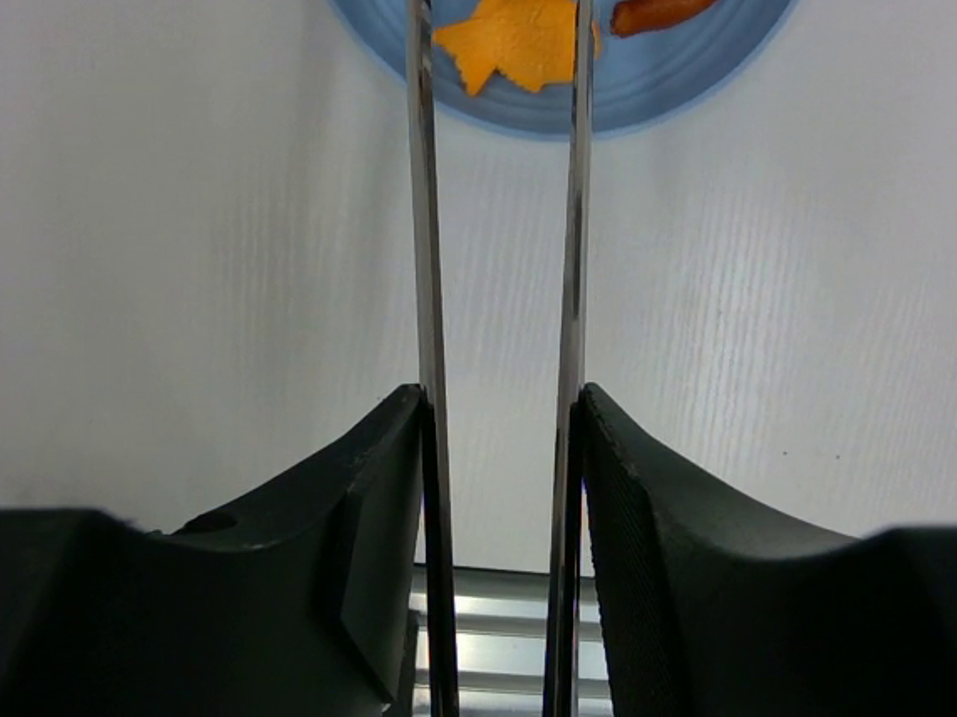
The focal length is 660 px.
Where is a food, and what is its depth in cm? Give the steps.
Position in the image: (517, 37)
Endpoints: (436, 41), (574, 41)
Size in pixels = 574 − 436 = 138 px
Actual size ≈ 5.2 cm
Distance = focal length × actual size / size in pixels = 660 × 5.2 / 138 = 24.9 cm
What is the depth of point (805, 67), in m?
0.269
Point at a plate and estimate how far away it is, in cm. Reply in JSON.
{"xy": [651, 76], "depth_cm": 25.9}
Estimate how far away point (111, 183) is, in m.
0.268
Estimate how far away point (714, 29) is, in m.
0.256
